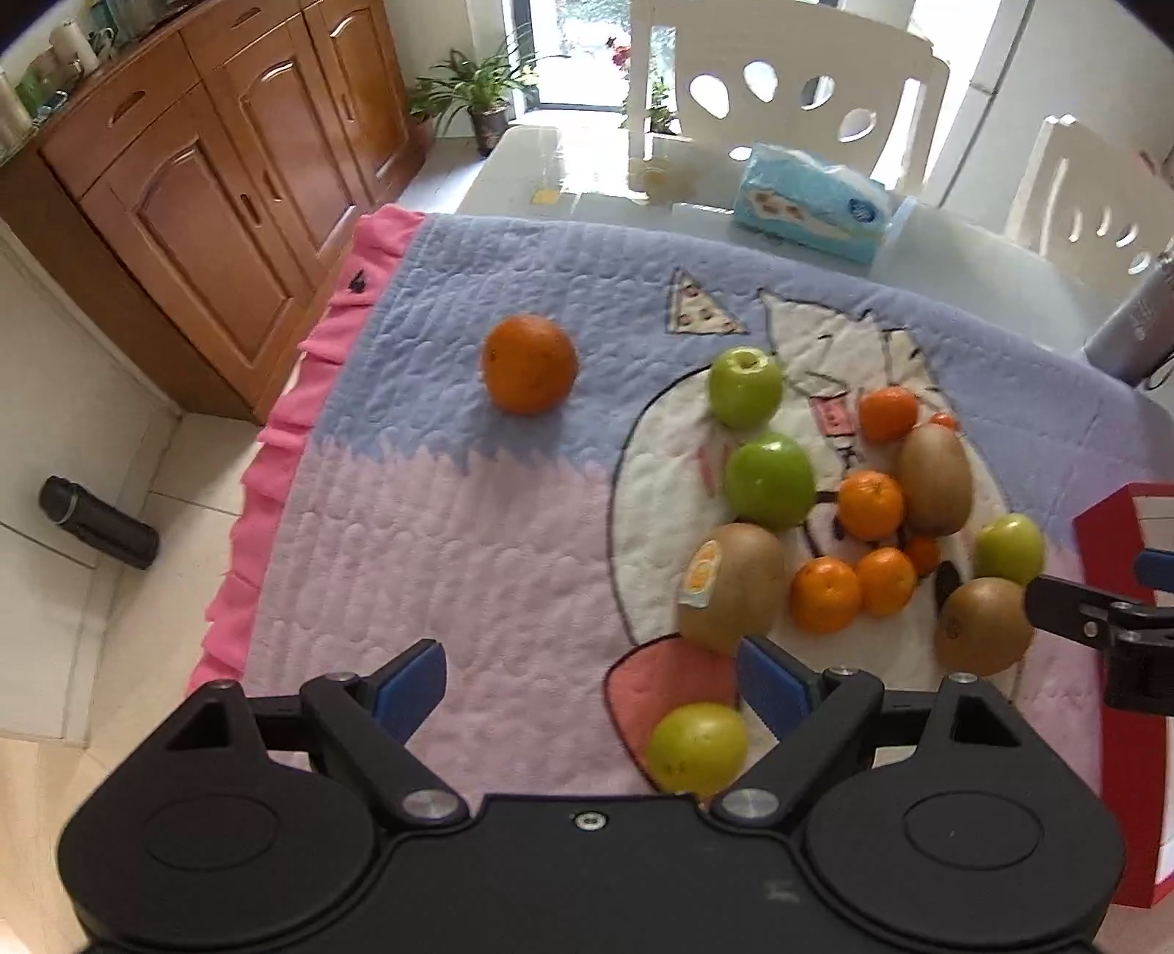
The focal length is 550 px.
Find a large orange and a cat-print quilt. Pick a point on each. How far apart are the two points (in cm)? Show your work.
Large orange: at (530, 364), depth ≈ 28.2 cm
Cat-print quilt: at (441, 558), depth ≈ 28.4 cm
Difference across the image ≈ 11.3 cm
Depth difference = 28.4 - 28.2 = 0.2 cm
Straight-line distance = √(difference across the image² + depth difference²) = √(11.3² + 0.2²) = 11.3 cm
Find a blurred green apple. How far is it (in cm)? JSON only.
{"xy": [698, 745], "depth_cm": 21.8}
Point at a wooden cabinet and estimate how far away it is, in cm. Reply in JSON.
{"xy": [221, 184], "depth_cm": 78.4}
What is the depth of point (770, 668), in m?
0.117
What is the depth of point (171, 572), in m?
1.050
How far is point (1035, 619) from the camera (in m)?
0.139
